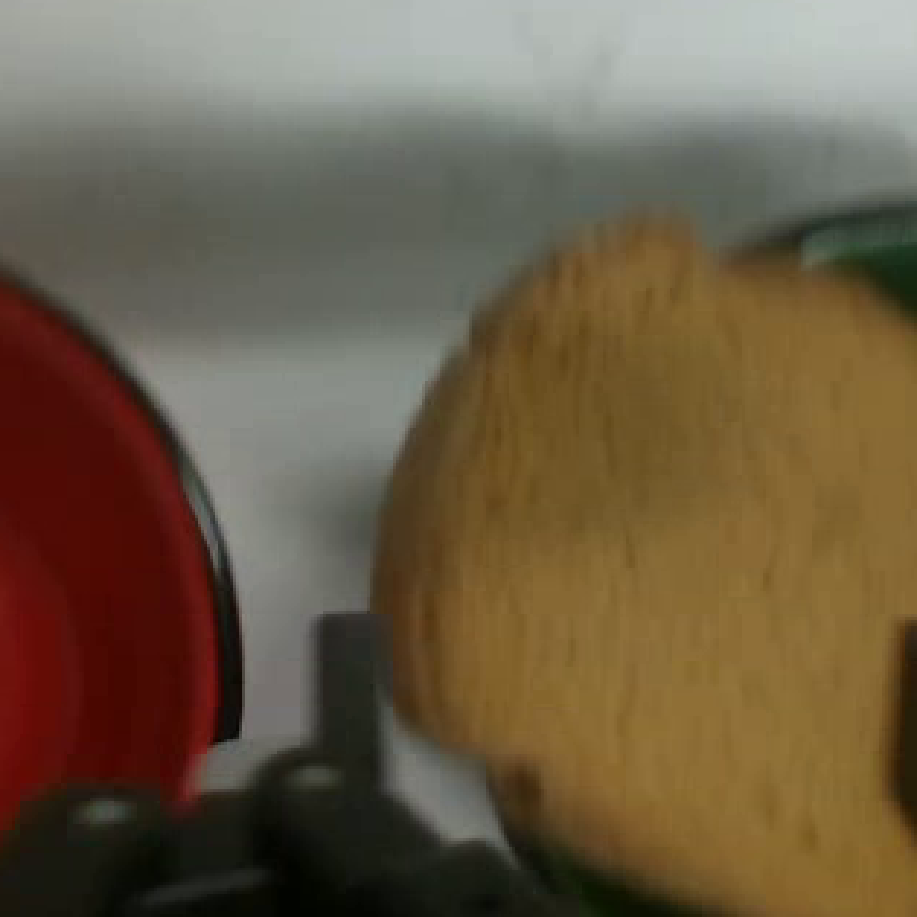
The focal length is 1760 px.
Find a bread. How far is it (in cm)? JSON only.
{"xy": [691, 475], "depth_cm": 26.8}
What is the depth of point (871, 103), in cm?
34.8
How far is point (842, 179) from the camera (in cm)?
34.6
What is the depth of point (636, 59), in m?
0.35
